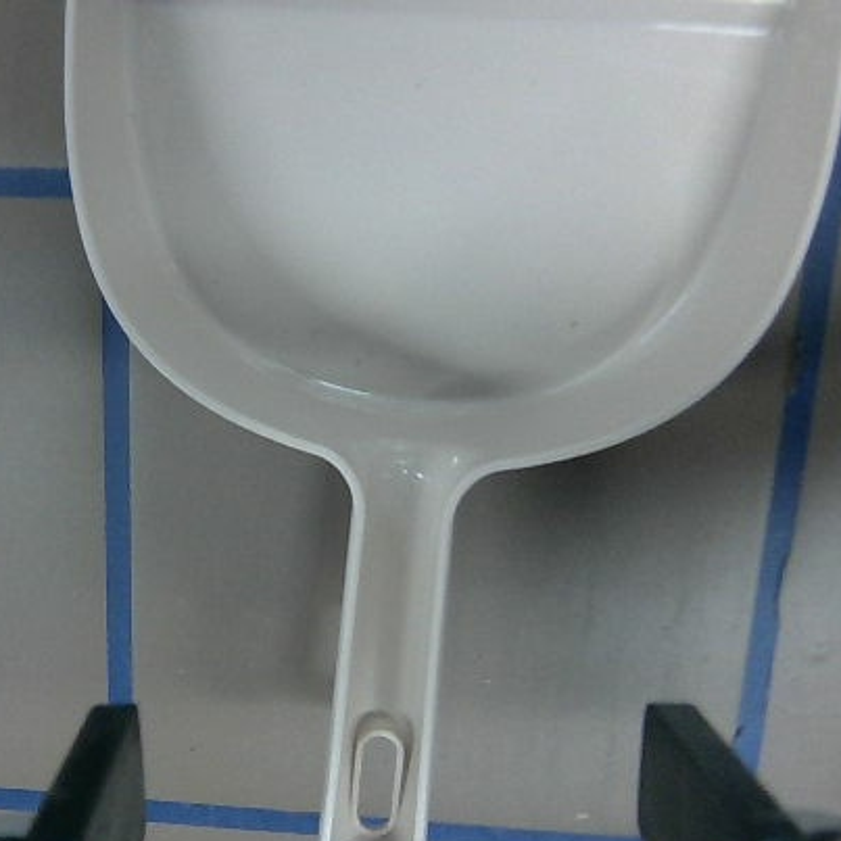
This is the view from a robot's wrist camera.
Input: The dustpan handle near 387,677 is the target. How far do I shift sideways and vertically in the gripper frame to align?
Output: right 0.4 centimeters; down 3.7 centimeters
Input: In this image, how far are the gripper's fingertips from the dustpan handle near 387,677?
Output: 12.2 centimeters
